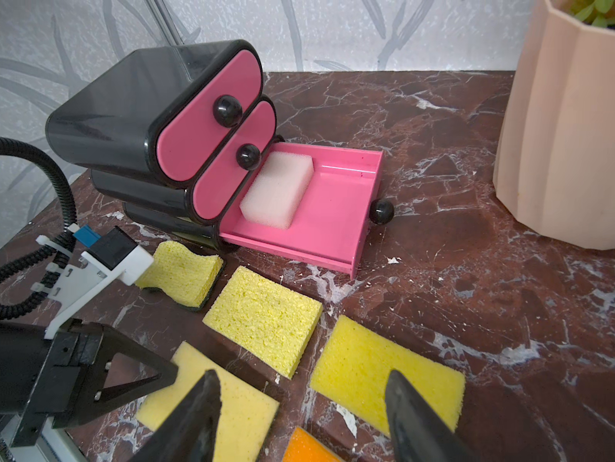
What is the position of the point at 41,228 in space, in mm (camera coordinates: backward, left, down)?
(-501, 532, -5)

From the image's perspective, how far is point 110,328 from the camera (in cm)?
21.9

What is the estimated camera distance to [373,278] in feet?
0.994

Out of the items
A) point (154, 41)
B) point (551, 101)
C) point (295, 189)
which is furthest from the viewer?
point (154, 41)

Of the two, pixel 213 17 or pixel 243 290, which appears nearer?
pixel 243 290

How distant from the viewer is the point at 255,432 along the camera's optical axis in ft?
0.734

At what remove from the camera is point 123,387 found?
228 mm

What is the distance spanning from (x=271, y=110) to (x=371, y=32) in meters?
0.329

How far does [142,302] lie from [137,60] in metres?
0.301

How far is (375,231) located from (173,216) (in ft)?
0.825

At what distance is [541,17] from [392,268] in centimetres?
22.9

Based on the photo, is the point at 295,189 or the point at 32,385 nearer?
the point at 32,385

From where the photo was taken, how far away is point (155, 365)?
0.782 ft

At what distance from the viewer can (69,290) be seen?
208mm

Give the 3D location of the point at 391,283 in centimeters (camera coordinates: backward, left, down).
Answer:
(-29.4, -9.5, 5.6)

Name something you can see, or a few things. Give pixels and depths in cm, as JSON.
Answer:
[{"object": "open pink drawer", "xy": [332, 215], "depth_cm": 35.5}, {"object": "white sponge", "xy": [279, 189], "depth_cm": 36.1}]

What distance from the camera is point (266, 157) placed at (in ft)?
1.310

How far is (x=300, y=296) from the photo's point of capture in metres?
0.292
